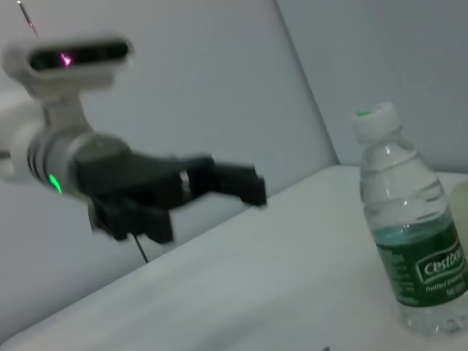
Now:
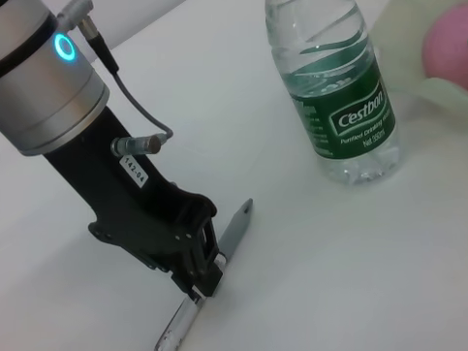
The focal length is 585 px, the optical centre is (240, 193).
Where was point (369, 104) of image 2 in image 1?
[451, 255]
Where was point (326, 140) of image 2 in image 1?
[411, 287]
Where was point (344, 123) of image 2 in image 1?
[429, 271]
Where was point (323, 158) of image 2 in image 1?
[406, 308]
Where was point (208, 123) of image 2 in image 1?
[285, 292]
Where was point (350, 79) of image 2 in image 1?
[434, 231]
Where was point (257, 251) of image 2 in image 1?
out of view
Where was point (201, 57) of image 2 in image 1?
[273, 244]
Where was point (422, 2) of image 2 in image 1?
out of view
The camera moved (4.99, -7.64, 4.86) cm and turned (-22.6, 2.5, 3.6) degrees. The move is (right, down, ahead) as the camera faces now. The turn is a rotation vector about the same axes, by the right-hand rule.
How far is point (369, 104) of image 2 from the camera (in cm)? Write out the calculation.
In image 1: (451, 255)
Lens distortion: small
With the camera's turn undone = (451, 255) rotated by (22.6, -2.5, -3.6) degrees = (426, 7)
Parallax in y = 7 - 104 = -97 px
Pixels from centre = 7 - 193 = -186 px
Depth = (focal length × move down - pixels from centre × move ahead) / parallax = (585 × (-7.64) - (-186) × 4.86) / (-97) = (-4469.4 - (-903.96)) / (-97) = -3565.44 / (-97) = 36.8 cm
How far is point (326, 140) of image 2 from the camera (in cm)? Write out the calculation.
In image 1: (411, 287)
Lens distortion: small
With the camera's turn undone = (411, 287) rotated by (22.6, -2.5, -3.6) degrees = (384, 43)
Parallax in y = 43 - 140 = -97 px
Pixels from centre = 43 - 193 = -150 px
Depth = (focal length × move down - pixels from centre × move ahead) / parallax = (585 × (-7.64) - (-150) × 4.86) / (-97) = (-4469.4 - (-729)) / (-97) = -3740.4 / (-97) = 38.6 cm
